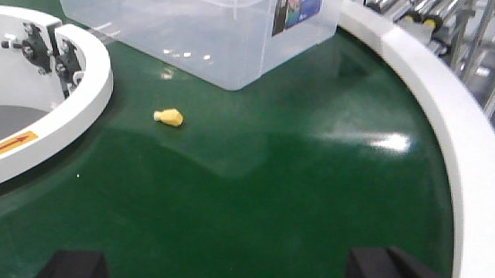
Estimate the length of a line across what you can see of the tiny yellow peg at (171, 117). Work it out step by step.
True span: about 4.7 cm
Edges: (153, 117), (183, 117)
Apparent span = 183 - 153 = 30 px
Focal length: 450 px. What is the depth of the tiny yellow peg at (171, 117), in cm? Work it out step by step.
Depth = focal length * true span / apparent span = 450 * 4.7 / 30 = 70.5 cm
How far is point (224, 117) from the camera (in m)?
0.69
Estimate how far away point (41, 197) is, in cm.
56.2
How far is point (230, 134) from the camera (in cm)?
65.6
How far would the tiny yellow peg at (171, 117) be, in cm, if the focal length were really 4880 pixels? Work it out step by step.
Depth = focal length * true span / apparent span = 4880 * 4.7 / 30 = 764.5 cm
